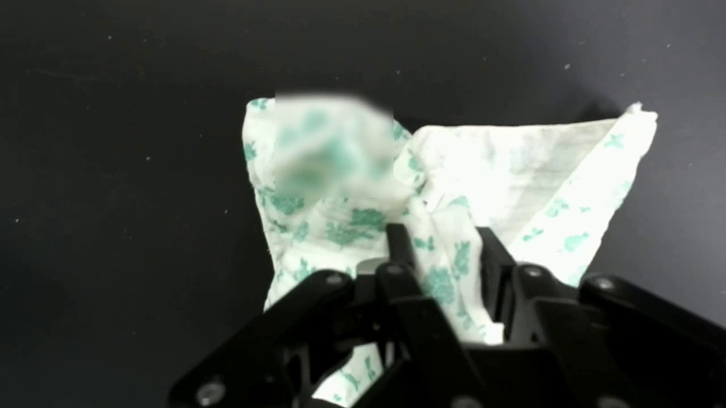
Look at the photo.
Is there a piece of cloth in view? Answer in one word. Yes
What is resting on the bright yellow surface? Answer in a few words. The surface is black, with a cloth on it.
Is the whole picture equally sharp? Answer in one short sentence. No, a patch at the upper left of the cloth is heavily blurred.
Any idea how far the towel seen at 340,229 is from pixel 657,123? Approximately 14.2 cm.
